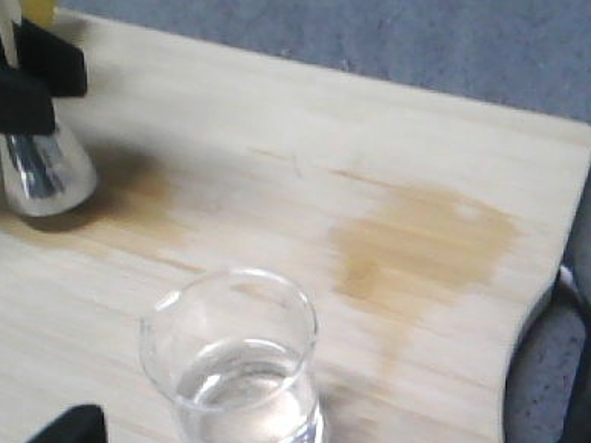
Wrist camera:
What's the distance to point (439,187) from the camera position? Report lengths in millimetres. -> About 330 millimeters
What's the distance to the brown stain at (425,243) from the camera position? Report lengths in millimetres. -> About 307 millimeters
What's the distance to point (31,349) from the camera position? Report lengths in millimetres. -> About 287 millimeters
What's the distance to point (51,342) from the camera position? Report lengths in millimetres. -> About 288 millimeters
